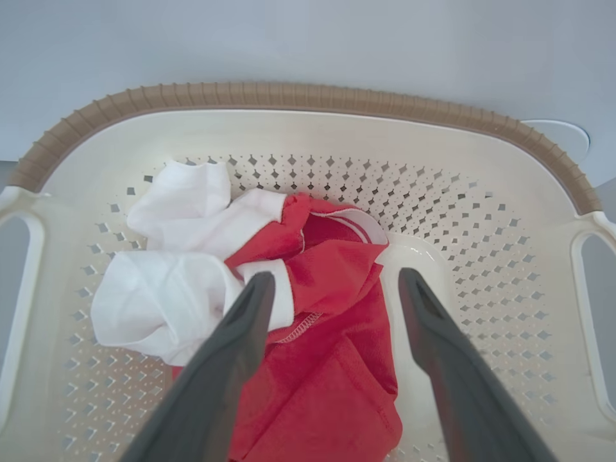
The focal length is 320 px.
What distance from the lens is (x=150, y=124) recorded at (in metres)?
0.168

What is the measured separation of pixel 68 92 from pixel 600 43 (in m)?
0.257

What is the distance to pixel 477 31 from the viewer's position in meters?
0.114

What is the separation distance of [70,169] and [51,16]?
67 millimetres

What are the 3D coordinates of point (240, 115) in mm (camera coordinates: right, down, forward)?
(-35, -60, 166)

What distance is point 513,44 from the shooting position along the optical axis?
0.385 feet

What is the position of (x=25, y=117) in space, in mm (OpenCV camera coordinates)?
(-170, -69, 199)

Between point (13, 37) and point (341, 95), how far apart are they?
14.6 cm

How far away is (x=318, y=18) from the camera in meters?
0.119

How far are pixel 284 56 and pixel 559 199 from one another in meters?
0.144

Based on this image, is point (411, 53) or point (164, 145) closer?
point (411, 53)

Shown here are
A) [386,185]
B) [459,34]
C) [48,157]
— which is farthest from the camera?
[386,185]

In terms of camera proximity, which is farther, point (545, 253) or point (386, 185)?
point (386, 185)

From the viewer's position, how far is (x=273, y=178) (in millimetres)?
211

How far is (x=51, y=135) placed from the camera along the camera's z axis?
15.7cm

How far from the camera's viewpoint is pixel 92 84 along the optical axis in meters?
0.166

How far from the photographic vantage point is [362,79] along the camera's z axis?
0.149 meters

